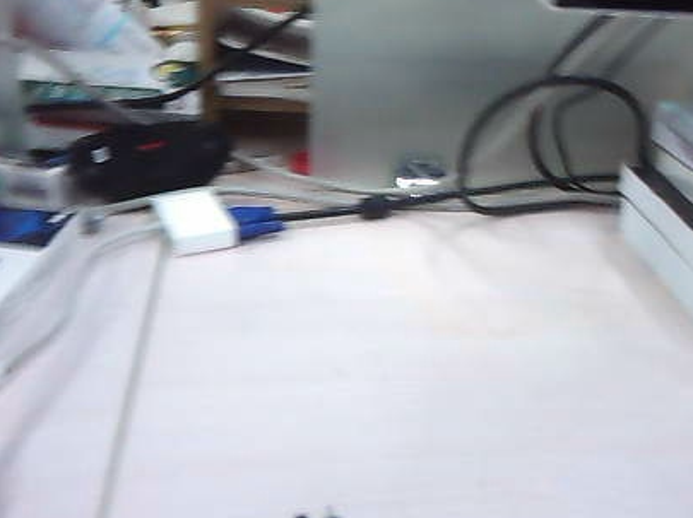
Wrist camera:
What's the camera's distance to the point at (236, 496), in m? 0.331 m
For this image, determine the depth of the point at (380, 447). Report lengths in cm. 36.0 cm
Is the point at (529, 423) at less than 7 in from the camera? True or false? false
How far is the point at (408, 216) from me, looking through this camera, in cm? 58.1 cm
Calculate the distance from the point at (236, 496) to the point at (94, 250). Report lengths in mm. 233 mm
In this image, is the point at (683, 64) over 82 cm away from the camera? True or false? false
